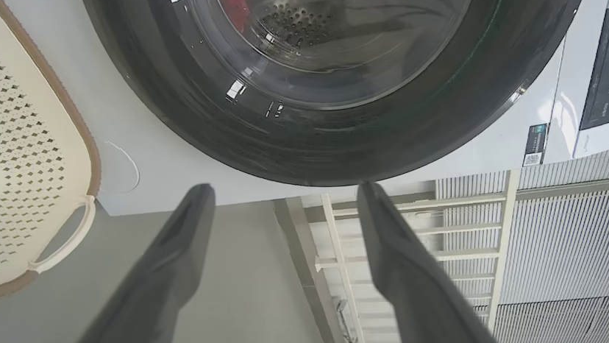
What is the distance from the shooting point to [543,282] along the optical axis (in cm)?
222.3

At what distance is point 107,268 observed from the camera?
63.9 centimetres

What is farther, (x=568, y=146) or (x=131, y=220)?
(x=131, y=220)

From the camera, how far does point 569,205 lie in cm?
182.6

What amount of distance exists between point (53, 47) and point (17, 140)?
0.133 m

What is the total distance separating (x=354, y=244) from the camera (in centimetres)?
204.8

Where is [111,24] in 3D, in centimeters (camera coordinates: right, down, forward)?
(-20.7, -15.8, 36.7)

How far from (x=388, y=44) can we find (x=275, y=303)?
1.349m

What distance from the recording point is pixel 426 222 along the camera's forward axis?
74.24 inches

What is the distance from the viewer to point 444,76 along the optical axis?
0.399 meters

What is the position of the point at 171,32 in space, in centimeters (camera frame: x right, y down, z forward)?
(-14.6, -15.3, 38.2)

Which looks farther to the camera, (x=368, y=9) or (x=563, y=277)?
(x=563, y=277)

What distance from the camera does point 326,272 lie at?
2.236 metres

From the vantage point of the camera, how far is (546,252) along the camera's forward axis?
204.5 centimetres

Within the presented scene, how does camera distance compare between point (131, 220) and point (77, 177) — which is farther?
point (131, 220)

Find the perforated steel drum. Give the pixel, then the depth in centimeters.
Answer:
(296, 21), 47.1 centimeters

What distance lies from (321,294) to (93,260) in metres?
1.683

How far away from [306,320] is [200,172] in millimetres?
1680
